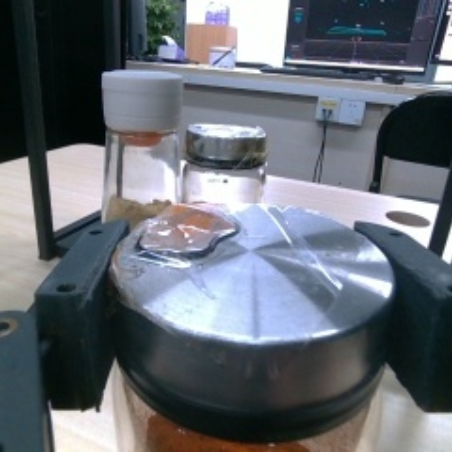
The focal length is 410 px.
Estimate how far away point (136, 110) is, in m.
0.261
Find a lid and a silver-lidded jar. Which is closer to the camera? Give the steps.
Lid: at (253, 283), depth ≈ 7.6 cm
Silver-lidded jar: at (226, 147), depth ≈ 22.5 cm
Compare the depths: 7.6 < 22.5
Closer to the camera: lid
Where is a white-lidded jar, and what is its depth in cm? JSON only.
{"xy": [142, 93], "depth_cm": 25.8}
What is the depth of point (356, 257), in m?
0.086
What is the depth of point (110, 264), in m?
0.086
